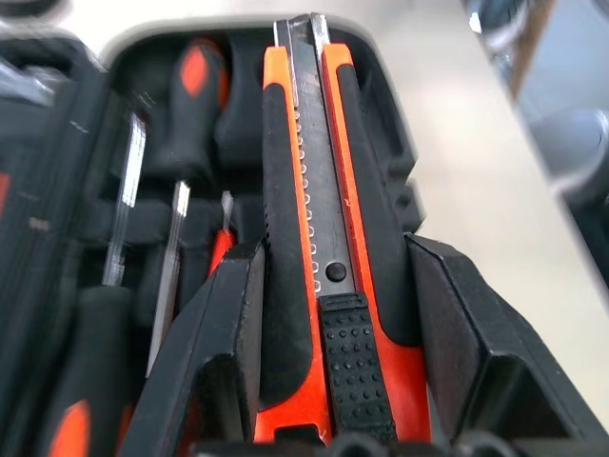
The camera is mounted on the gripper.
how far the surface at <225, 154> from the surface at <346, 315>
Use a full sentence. The real-world distance between the surface at <225, 154> and the surface at <346, 315> is approximately 11 centimetres.
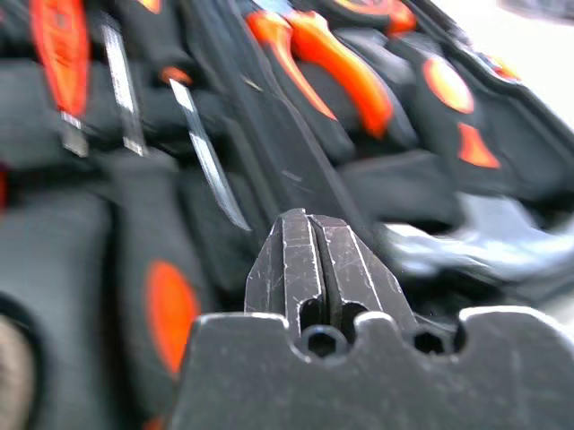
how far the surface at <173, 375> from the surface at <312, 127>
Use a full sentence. The real-world distance between the surface at <173, 375> and the surface at <312, 127> is approximately 10 centimetres.
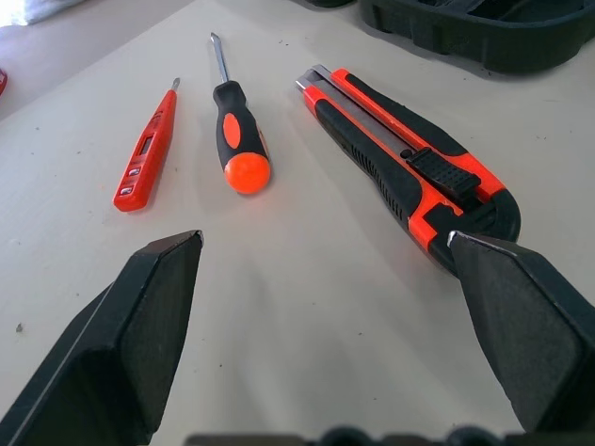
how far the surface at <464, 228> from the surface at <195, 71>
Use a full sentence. The real-world distance between the surface at <464, 228> and the surface at <195, 71> is approximately 22 centimetres.
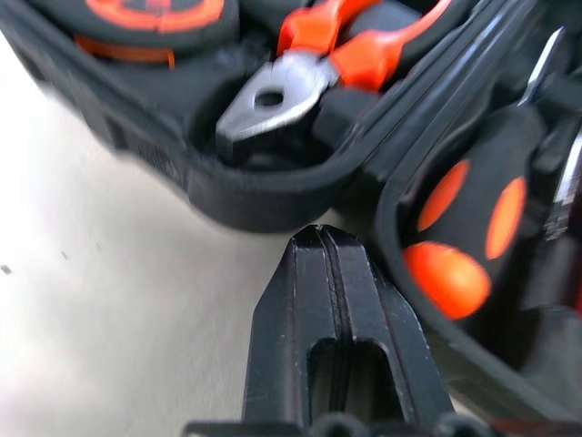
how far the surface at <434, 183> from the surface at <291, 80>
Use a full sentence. The real-world distance between the surface at <434, 183> and the surface at <291, 80> is approximately 5 centimetres.
